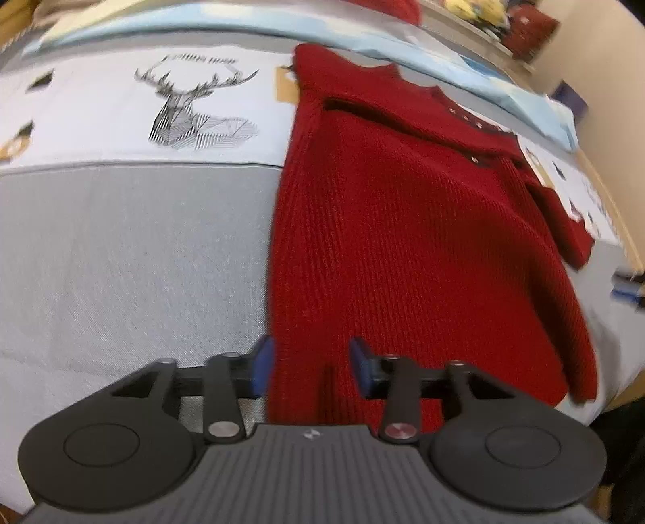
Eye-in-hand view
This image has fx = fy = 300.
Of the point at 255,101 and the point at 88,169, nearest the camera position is the point at 88,169.
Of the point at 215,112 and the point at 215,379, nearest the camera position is the point at 215,379.
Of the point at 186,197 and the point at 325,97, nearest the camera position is the point at 186,197.
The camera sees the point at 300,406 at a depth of 0.16 metres.
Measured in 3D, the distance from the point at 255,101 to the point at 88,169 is 0.23 metres.
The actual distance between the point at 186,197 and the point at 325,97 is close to 0.22 metres.
